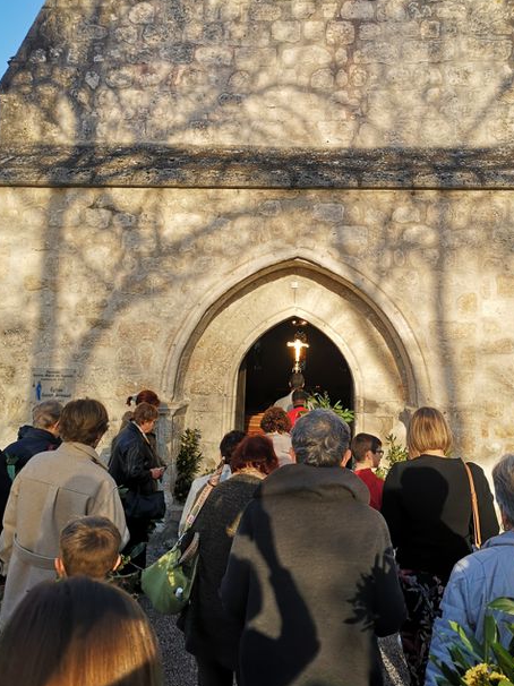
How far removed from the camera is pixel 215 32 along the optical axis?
6483mm

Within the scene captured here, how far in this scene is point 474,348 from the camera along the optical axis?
229 inches

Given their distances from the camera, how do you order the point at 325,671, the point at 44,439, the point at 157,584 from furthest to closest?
1. the point at 44,439
2. the point at 157,584
3. the point at 325,671

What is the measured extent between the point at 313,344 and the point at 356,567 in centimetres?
1059

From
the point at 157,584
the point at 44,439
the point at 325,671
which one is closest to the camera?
the point at 325,671

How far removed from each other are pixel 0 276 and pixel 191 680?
164 inches

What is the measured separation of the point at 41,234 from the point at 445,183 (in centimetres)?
390

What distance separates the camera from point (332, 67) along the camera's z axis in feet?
20.8

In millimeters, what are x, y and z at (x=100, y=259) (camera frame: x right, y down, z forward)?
(-1519, -808, 6216)

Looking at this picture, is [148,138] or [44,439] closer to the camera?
[44,439]

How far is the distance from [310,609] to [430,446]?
1169mm

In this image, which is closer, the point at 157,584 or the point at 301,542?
the point at 301,542

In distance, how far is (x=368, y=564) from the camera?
6.86 ft

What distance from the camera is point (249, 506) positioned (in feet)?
7.36

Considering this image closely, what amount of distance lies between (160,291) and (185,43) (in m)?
2.60

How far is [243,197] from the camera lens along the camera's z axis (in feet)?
20.1

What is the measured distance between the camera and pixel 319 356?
12.9 meters

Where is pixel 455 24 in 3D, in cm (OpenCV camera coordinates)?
(198, -317, 622)

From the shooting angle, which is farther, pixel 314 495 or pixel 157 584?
pixel 157 584

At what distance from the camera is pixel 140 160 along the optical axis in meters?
6.31

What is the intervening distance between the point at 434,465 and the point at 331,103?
4542 mm

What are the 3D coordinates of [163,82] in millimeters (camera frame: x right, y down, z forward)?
(-954, -2669, 6491)

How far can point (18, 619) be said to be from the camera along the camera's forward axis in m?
0.95
